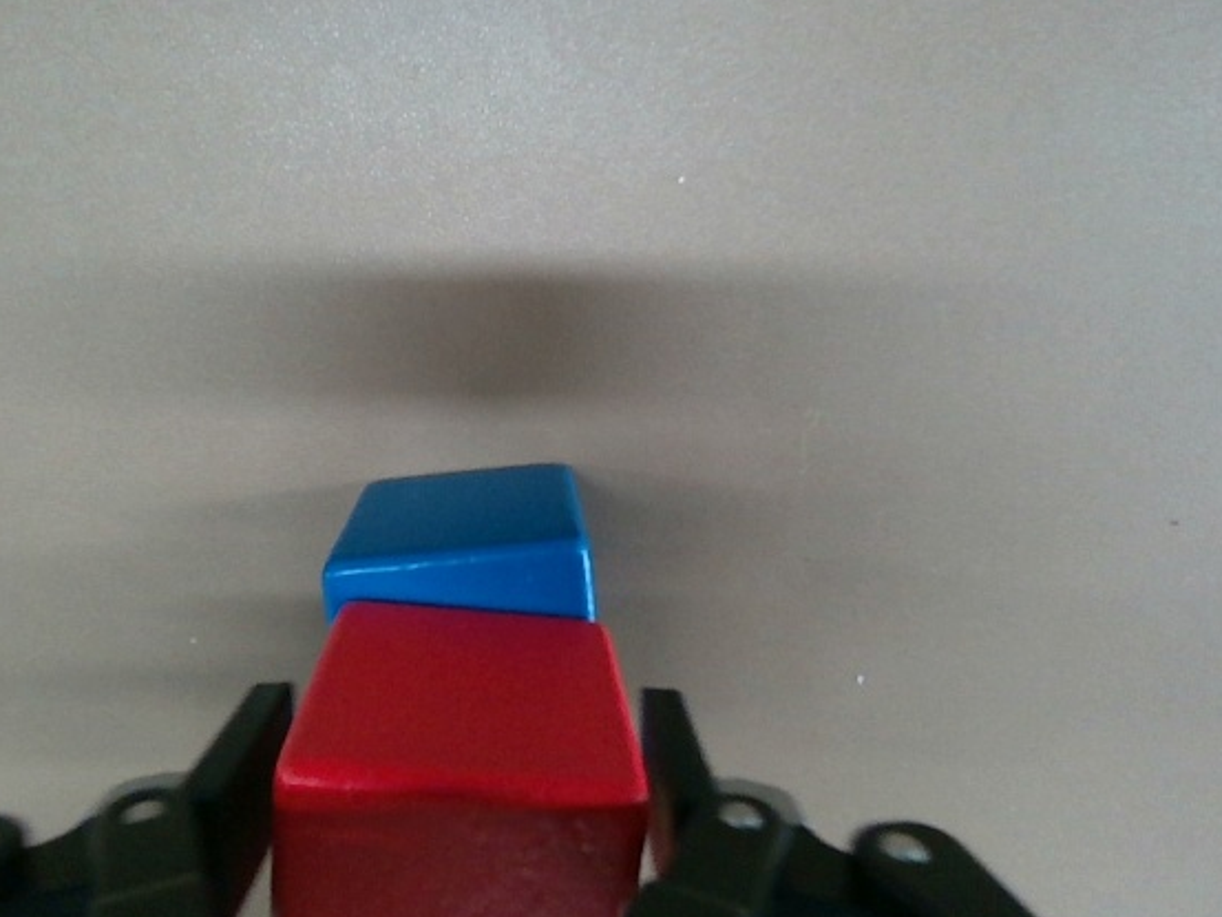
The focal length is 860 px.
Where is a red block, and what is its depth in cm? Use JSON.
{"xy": [458, 759], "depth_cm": 11.8}
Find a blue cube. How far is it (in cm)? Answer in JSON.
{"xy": [469, 549], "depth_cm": 15.9}
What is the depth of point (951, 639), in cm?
21.5
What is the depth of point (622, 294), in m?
0.191
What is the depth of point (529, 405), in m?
0.197
